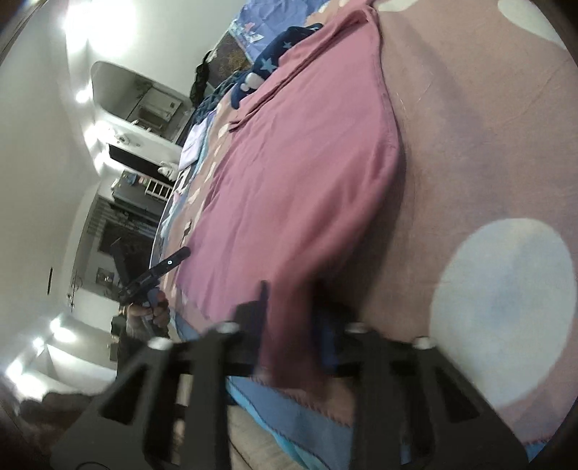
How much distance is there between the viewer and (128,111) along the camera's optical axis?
2794 millimetres

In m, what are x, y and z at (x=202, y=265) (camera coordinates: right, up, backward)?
(-0.121, -0.051, -0.286)

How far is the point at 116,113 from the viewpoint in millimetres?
2516

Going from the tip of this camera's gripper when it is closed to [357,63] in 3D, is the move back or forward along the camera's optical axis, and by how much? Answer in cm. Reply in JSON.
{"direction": "forward", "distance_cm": 3.9}

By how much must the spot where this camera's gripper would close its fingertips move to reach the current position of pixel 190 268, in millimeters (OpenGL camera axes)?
(-162, -27, -198)

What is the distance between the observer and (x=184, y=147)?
111.5 centimetres

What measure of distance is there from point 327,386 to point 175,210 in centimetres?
86.8

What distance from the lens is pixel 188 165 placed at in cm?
103.9

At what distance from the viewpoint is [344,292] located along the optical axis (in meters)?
0.117

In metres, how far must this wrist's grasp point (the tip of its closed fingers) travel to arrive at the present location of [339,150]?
0.098

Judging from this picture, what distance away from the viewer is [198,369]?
2.31 inches

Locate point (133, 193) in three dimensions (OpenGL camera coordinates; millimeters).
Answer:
(-3424, 754, -3899)

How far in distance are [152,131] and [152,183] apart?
1.161m

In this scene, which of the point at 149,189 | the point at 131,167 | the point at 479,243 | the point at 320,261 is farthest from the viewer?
the point at 149,189

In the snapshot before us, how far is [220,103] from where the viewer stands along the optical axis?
90.2cm

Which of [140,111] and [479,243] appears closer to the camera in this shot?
[479,243]

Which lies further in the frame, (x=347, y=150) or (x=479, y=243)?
(x=347, y=150)

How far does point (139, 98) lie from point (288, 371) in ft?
15.477

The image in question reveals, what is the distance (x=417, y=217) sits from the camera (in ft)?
0.312

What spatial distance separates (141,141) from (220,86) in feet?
7.988

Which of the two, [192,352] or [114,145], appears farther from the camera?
[114,145]

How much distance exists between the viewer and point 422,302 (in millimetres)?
80

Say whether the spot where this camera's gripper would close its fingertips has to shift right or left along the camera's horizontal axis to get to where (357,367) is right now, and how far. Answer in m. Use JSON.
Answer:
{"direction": "right", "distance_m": 0.024}

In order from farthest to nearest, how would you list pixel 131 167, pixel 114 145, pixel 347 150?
pixel 131 167
pixel 114 145
pixel 347 150

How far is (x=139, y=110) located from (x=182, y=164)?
3.493m

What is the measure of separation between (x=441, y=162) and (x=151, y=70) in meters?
2.443

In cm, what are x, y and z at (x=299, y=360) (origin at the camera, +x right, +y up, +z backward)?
(0.5, -7.0, -10.2)
